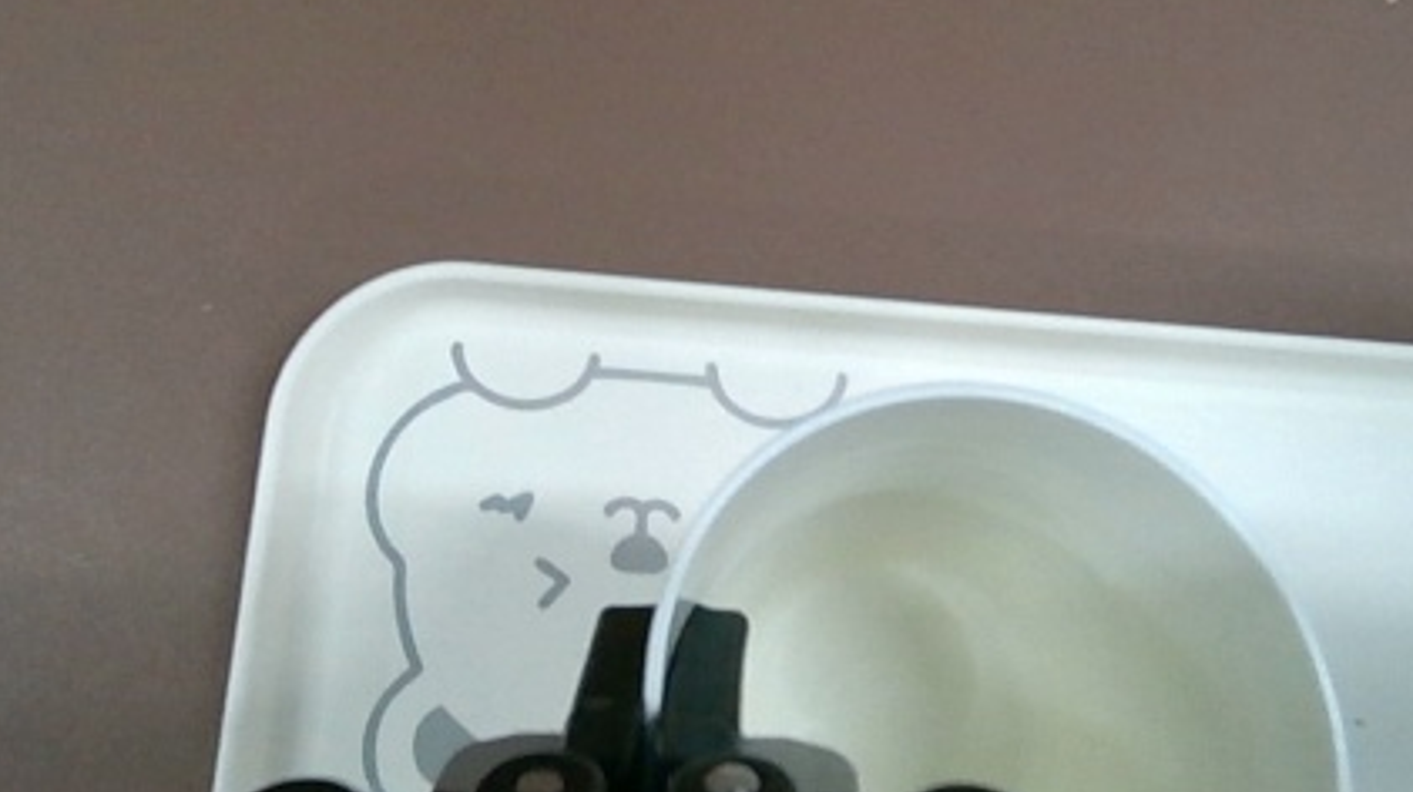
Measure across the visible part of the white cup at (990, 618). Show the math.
Actual size ≈ 8.0 cm
Edges: (694, 520), (1341, 734)
Apparent size = √((1341 − 694)² + (734 − 520)²) = 681 px
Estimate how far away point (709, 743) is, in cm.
13.1
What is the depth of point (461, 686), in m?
0.24
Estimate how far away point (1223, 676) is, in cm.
16.3
